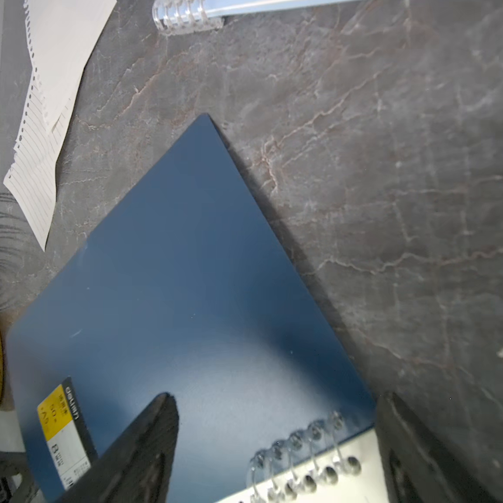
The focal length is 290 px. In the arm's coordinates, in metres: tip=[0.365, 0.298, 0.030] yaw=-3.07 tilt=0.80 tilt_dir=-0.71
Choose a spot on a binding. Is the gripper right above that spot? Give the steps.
Binding: at (301, 451)
Spot straight below the gripper: (306, 388)
Offset right in the picture ≈ -0.002 m
Offset up in the picture ≈ -0.021 m
Picture right, in the arm's axes = (cos(yaw), sin(yaw)) = (cos(-3.07), sin(-3.07)) = (-0.997, -0.072)
Picture up, in the arm's axes = (-sin(yaw), cos(yaw)) = (0.072, -0.997)
Move = offset right · picture right + offset up · picture up = -0.002 · (-0.997, -0.072) + (-0.021) · (0.072, -0.997) = (0.000, 0.021) m
Target = tip + move = (0.365, 0.298) + (0.000, 0.021) = (0.365, 0.319) m
Length of the move = √(0.000² + 0.021²) = 0.021 m
Lined up (within 0.02 m)? 0.021 ≥ 0.02, so no
